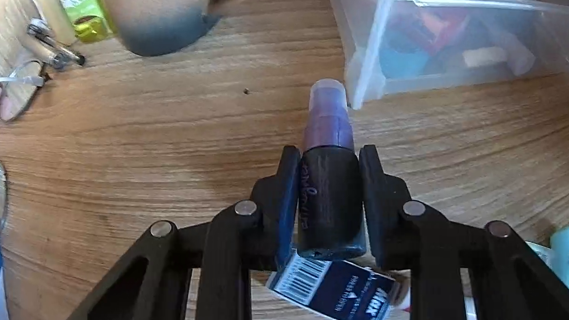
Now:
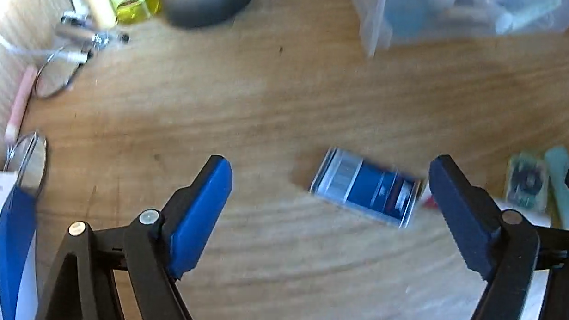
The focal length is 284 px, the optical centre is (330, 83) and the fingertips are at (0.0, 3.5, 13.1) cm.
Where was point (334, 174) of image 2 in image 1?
[296, 272]
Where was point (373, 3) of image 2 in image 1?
[363, 38]
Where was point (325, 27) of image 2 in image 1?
[302, 64]
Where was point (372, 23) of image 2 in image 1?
[361, 65]
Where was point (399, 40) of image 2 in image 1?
[393, 87]
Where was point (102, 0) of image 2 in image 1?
[59, 14]
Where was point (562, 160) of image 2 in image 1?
out of view
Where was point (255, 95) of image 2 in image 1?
[210, 153]
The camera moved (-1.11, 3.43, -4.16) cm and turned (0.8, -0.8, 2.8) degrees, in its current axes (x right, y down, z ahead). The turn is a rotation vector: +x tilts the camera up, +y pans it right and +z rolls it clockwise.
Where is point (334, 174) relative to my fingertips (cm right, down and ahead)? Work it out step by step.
Match in image 1: (296, 272)
Lens distortion: too large to triangulate
Estimated depth ≈ 13.9 cm
Right of the camera ≈ 0.2 cm
Down from the camera ≈ 4.7 cm
Offset = (right, down, depth) - fingertips = (0.2, 4.7, 13.9) - (0.0, 3.5, 13.1) = (0.2, 1.2, 0.8) cm
If I closed now, would that point be between the fingertips? maybe
